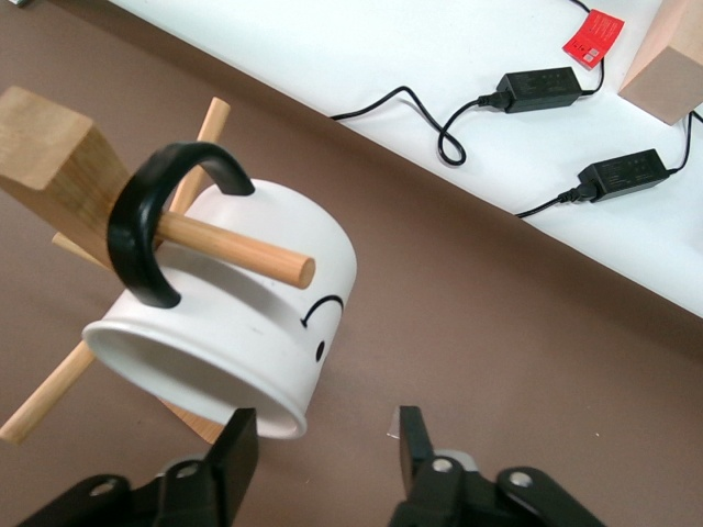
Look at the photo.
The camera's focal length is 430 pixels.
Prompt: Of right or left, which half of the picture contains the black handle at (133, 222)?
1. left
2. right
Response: 1.

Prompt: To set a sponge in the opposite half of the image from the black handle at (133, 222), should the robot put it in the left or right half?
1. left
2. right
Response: 2.

